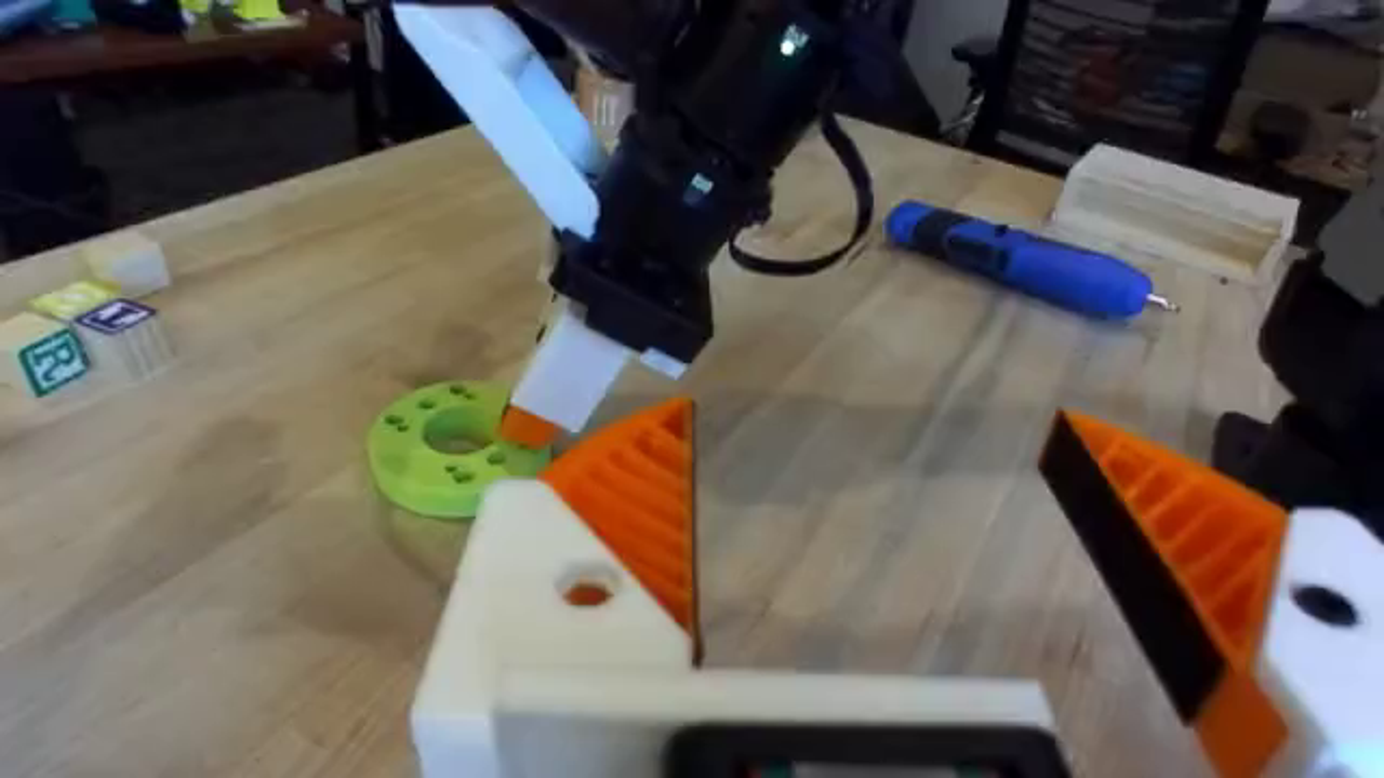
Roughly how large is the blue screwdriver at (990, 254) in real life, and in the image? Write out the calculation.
Actual size ~ 24.6 cm
Opposite edges: (884, 224), (1177, 307)
Size in the image = sqrt((1177 - 884)**2 + (307 - 224)**2) = 305 px
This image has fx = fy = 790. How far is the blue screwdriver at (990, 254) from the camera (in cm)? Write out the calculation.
Distance from the camera = focal length * actual size / size in the image = 790 * 24.6 / 305 = 63.7 cm
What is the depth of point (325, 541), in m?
0.353
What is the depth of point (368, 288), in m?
0.525
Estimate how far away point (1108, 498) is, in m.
0.142
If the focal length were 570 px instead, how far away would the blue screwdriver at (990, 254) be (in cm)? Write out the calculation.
Distance from the camera = focal length * actual size / size in the image = 570 * 24.6 / 305 = 46.0 cm
